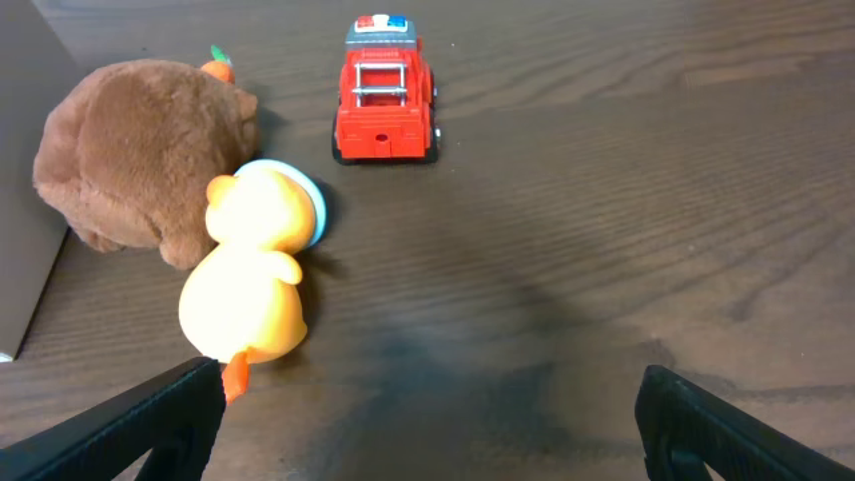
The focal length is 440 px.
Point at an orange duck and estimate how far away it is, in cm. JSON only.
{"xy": [251, 273], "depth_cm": 18.6}
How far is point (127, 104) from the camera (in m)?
0.196
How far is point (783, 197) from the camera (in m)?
0.263
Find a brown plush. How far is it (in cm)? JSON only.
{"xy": [140, 152], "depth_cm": 19.7}
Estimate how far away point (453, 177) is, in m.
0.275
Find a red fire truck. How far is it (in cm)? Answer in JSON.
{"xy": [385, 91], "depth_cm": 23.4}
